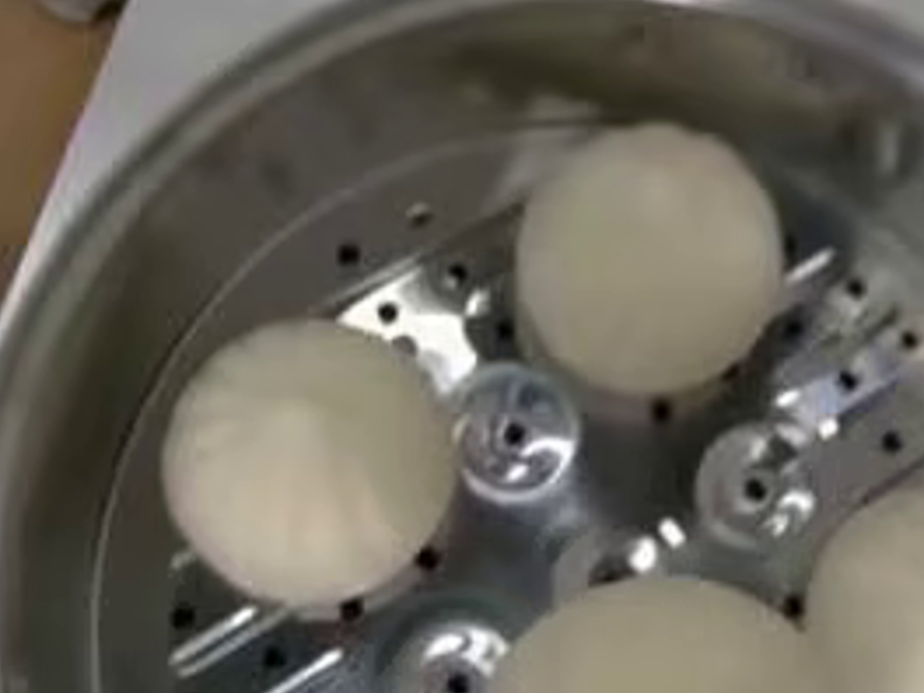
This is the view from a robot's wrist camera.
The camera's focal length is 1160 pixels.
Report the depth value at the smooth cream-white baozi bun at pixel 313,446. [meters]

~0.285 meters.

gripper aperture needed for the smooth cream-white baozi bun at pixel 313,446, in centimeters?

~7.2 centimeters.

